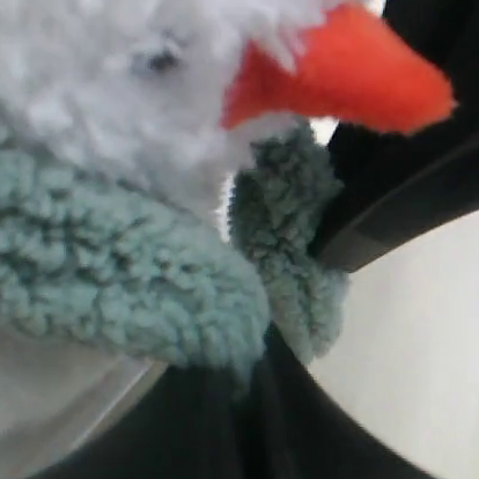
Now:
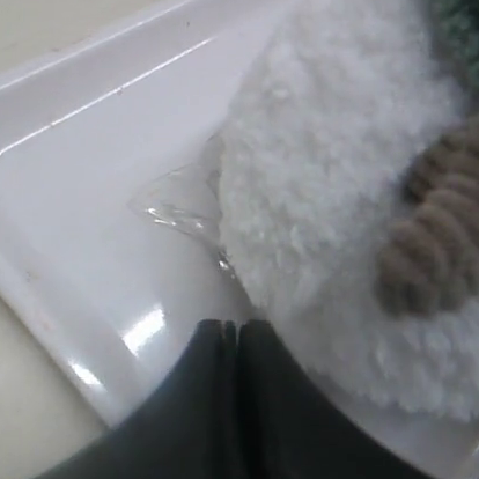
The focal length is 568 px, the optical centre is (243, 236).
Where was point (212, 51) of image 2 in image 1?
out of view
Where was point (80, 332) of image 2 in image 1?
out of view
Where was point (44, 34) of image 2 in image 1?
out of view
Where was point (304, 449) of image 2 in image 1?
on the gripper
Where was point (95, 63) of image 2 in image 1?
out of view
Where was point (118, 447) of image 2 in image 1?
on the gripper
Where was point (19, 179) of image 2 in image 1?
out of view
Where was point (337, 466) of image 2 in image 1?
on the gripper
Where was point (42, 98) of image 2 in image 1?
out of view
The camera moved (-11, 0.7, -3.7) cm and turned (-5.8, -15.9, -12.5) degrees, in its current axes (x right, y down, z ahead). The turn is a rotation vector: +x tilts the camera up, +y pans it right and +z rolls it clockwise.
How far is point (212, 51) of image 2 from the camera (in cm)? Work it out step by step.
Match in image 1: out of view, so can't triangulate
Estimated depth ≈ 22.5 cm
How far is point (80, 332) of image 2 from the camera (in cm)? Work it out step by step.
Match in image 1: out of view, so can't triangulate
Estimated depth ≈ 17.2 cm
